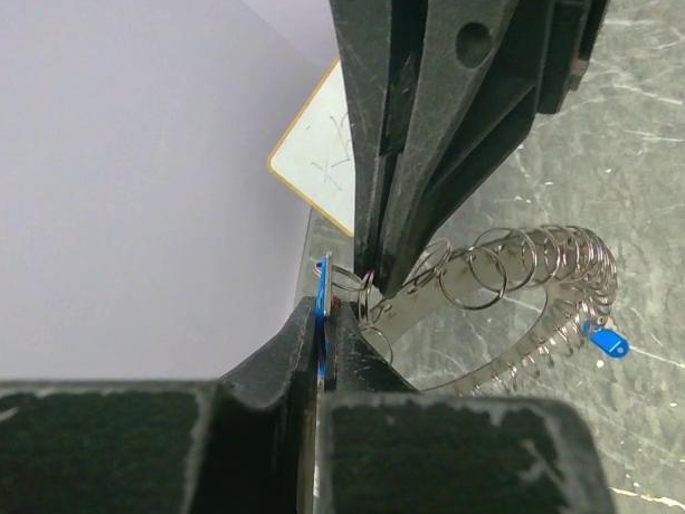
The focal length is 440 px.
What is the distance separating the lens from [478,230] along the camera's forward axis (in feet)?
1.960

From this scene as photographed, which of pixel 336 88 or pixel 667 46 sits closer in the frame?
pixel 667 46

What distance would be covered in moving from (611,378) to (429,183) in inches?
16.71

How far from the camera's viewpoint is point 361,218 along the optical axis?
0.134 m

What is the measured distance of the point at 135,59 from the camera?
62.5 cm

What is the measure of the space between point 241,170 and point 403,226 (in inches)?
26.49

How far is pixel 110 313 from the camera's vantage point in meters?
0.582

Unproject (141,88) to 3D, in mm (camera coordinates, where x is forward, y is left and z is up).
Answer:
(630, 291, 243)

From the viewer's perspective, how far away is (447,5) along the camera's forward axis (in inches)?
3.65

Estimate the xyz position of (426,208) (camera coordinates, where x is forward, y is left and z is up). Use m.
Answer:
(0.133, -0.025, 0.015)

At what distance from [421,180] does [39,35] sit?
632mm

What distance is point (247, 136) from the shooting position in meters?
0.767

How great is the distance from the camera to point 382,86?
110 millimetres

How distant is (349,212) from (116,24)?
425 millimetres

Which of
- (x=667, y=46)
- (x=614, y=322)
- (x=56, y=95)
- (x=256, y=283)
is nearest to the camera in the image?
(x=614, y=322)

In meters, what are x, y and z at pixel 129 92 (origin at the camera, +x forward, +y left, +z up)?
(0.617, 0.302, 0.233)

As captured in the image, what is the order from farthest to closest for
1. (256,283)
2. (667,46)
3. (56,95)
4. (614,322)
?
1. (256,283)
2. (56,95)
3. (667,46)
4. (614,322)

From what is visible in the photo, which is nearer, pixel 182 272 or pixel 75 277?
pixel 75 277

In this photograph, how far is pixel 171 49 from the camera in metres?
0.666

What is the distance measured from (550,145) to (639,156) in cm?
10.6

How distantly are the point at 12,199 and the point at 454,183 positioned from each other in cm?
56.0

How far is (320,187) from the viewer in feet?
2.357

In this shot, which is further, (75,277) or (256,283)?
(256,283)
